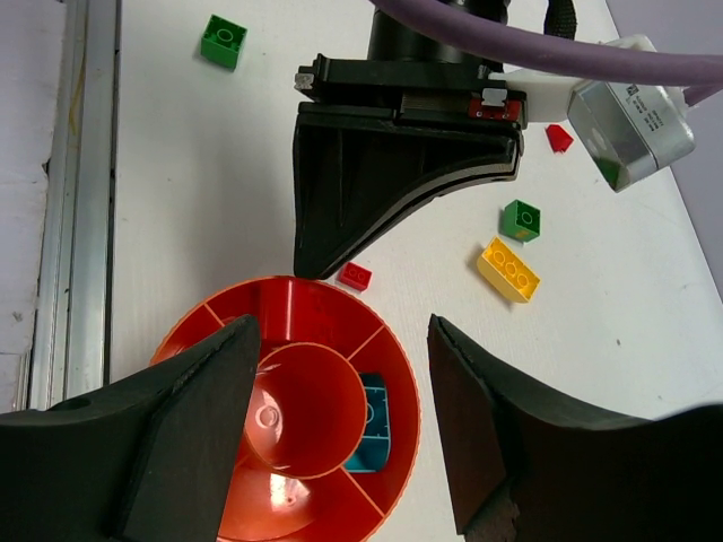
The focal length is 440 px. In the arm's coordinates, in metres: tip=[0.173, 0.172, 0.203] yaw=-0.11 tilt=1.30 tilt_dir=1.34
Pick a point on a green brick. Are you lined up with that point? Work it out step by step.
Green brick: at (221, 42)
Spot straight below the gripper: (275, 373)
Offset right in the image ≈ -0.055 m
Offset up in the image ≈ 0.290 m
Image right, in the arm's axes = (cos(yaw), sin(yaw)) = (cos(-0.11), sin(-0.11)) = (0.994, -0.110)
Image up, in the arm's axes = (-sin(yaw), cos(yaw)) = (0.110, 0.994)
Move = offset right · image right + offset up · image up = -0.055 · (0.994, -0.110) + 0.290 · (0.110, 0.994) = (-0.023, 0.294) m
Target = tip + move = (0.173, 0.172) + (-0.023, 0.294) = (0.150, 0.466) m
Length of the move = √((-0.023)² + 0.294²) = 0.295 m
Lined up (within 0.02 m)? 0.295 ≥ 0.02, so no
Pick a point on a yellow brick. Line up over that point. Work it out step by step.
Yellow brick: at (501, 265)
Spot straight below the gripper: (275, 373)
Offset right in the image ≈ 0.224 m
Offset up in the image ≈ 0.131 m
Image right, in the arm's axes = (cos(yaw), sin(yaw)) = (cos(-0.11), sin(-0.11)) = (0.994, -0.110)
Image up, in the arm's axes = (-sin(yaw), cos(yaw)) = (0.110, 0.994)
Move = offset right · image right + offset up · image up = 0.224 · (0.994, -0.110) + 0.131 · (0.110, 0.994) = (0.237, 0.106) m
Target = tip + move = (0.173, 0.172) + (0.237, 0.106) = (0.410, 0.278) m
Length of the move = √(0.237² + 0.106²) = 0.260 m
Lined up before the move (within 0.02 m)? 0.260 ≥ 0.02, so no
